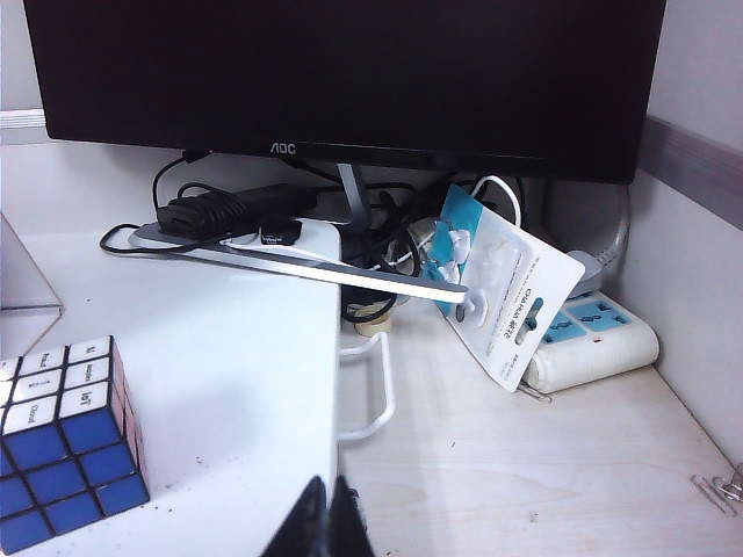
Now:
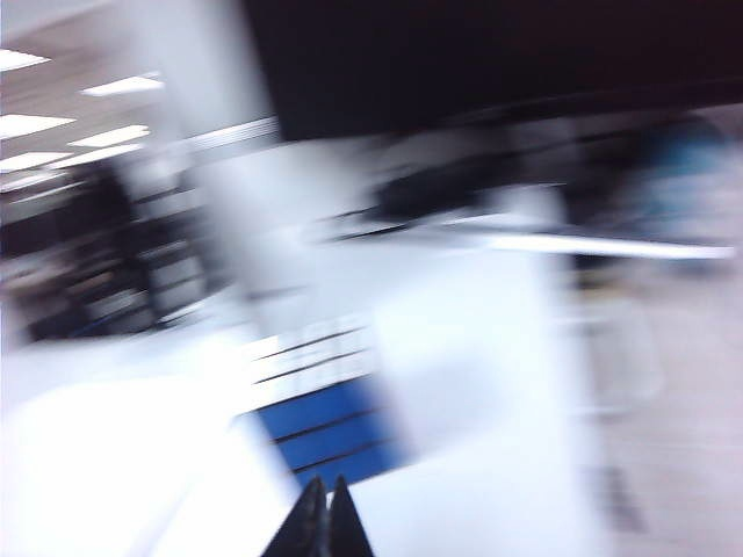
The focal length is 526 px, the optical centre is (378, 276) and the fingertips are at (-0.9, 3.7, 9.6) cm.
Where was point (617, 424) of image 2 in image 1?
[357, 448]
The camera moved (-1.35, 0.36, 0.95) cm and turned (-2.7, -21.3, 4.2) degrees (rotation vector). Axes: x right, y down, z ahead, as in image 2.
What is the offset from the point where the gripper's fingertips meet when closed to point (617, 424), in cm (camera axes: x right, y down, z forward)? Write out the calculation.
In image 1: (357, 448)
Lens distortion: too large to triangulate
Depth by eye: about 30.3 cm
Right of the camera: about 13.6 cm
Down from the camera: about 8.4 cm
From the fingertips = (right, down, depth) - fingertips = (13.6, 8.4, 30.3) - (-0.9, 3.7, 9.6) = (14.5, 4.7, 20.7) cm
Is that point where the fingertips would close? no
